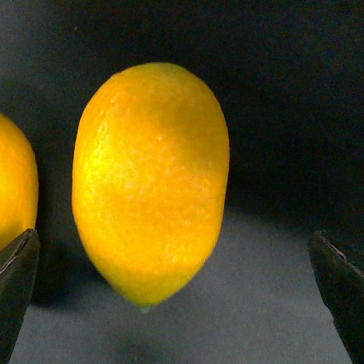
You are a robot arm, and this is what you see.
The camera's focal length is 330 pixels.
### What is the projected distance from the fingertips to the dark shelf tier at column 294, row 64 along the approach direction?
I'd say 7 centimeters.

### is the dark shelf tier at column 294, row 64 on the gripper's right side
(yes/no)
yes

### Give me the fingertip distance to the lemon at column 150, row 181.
2 centimeters, roughly.

